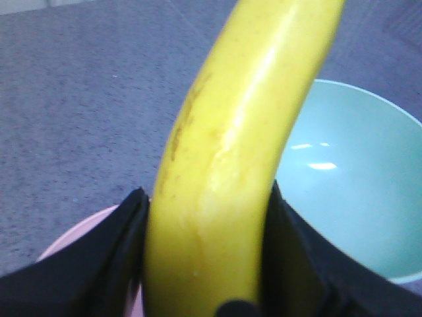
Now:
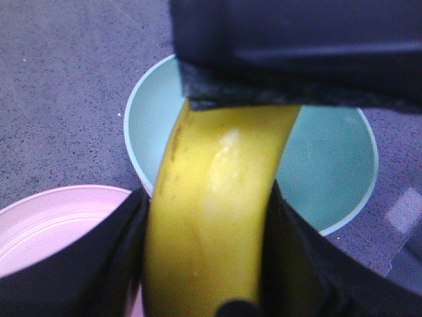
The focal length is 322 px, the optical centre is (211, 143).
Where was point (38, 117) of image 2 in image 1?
[124, 130]
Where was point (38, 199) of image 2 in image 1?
hidden
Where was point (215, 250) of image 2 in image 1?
moved
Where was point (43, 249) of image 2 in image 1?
hidden
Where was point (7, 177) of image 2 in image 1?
[97, 183]
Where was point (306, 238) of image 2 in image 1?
on the gripper
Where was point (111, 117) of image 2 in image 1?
hidden
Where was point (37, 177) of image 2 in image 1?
[122, 186]
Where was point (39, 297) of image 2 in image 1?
on the gripper
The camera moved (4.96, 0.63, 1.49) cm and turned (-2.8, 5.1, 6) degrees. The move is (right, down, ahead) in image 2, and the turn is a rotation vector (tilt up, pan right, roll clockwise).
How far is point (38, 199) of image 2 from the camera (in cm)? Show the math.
Match in image 1: hidden, so can't triangulate
Estimated depth ~ 26.8 cm
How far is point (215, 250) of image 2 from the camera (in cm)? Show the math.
Match in image 1: it moved, so can't triangulate
Estimated depth ~ 9.6 cm
